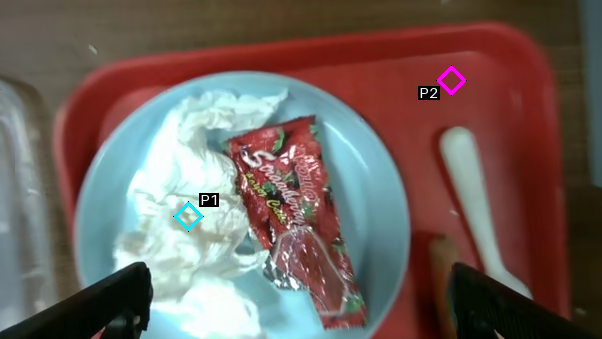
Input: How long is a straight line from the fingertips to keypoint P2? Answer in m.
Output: Roughly 0.18 metres.
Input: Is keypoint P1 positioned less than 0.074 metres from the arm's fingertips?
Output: No.
